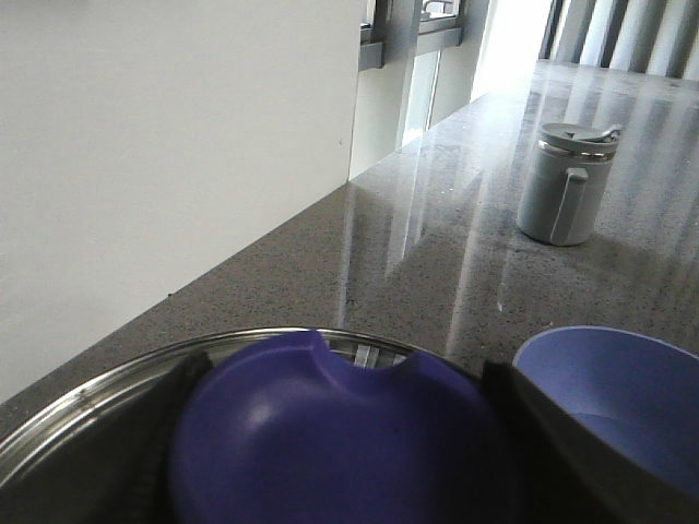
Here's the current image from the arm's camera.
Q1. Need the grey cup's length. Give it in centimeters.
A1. 13.7 cm

